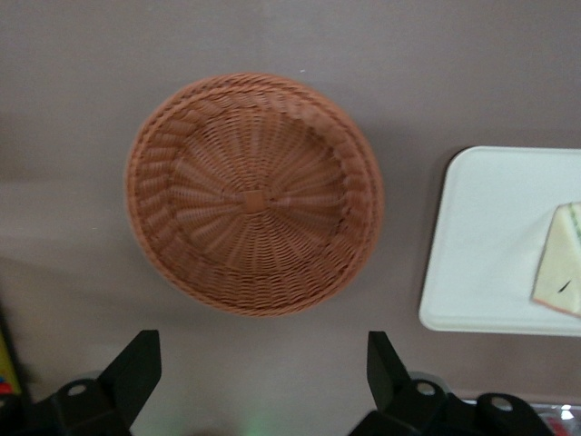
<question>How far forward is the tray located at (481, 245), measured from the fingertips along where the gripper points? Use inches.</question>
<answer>11.7 in.</answer>
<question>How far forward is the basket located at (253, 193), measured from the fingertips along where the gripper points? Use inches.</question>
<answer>11.0 in.</answer>
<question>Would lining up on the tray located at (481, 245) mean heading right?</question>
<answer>Yes.</answer>
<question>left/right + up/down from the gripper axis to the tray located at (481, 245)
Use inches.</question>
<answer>Right: 10.4 in, down: 1.1 in.</answer>
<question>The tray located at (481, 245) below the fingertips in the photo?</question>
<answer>No.</answer>
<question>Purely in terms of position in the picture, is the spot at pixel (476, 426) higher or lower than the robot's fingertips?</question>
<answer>Lower.</answer>
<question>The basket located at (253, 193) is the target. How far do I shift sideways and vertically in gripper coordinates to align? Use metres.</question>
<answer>Left: 0.034 m, up: 0.042 m.</answer>
